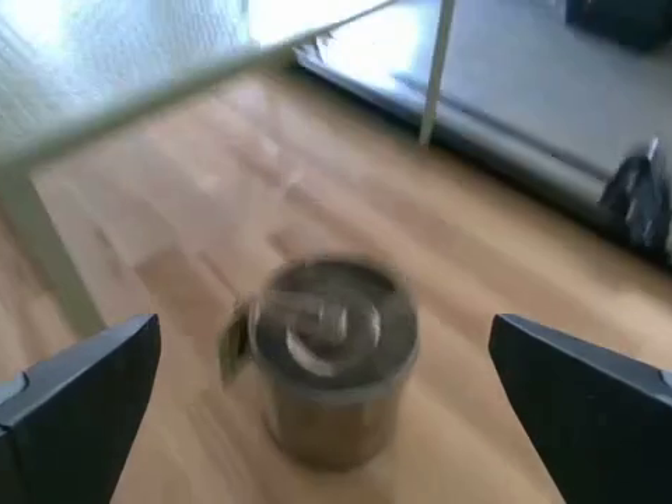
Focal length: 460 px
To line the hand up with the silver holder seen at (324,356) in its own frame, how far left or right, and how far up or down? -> 0.2 centimetres to the right, 5.0 centimetres down
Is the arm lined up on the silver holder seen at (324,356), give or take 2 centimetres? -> no
